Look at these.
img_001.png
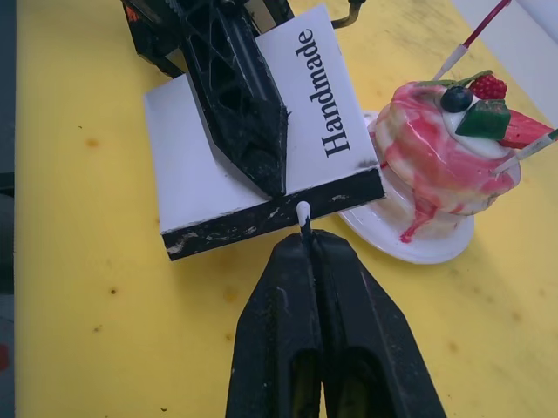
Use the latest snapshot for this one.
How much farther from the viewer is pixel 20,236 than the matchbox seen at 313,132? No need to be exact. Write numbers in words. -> Four centimetres
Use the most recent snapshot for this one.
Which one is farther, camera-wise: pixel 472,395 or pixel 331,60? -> Pixel 472,395
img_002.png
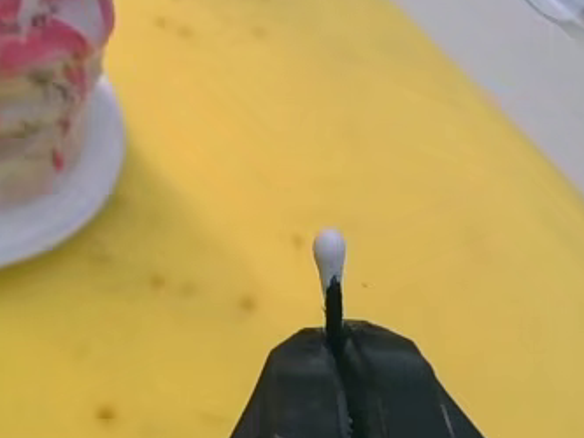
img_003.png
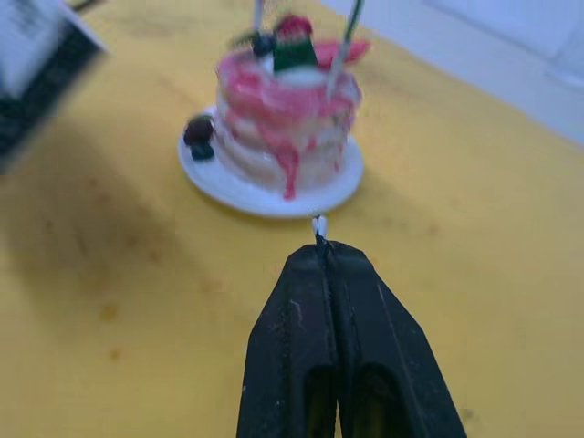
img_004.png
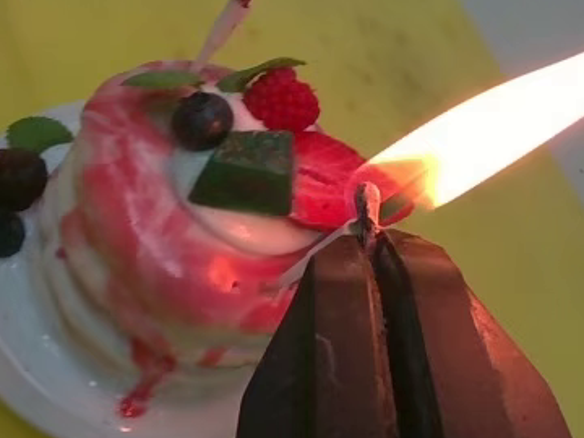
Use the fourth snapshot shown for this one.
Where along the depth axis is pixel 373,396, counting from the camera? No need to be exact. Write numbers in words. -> Six centimetres
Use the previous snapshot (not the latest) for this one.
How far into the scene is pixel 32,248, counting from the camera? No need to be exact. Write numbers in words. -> Seventeen centimetres
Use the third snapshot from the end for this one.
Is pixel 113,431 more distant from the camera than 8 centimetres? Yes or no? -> Yes
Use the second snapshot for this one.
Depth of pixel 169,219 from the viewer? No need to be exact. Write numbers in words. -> Twenty-three centimetres
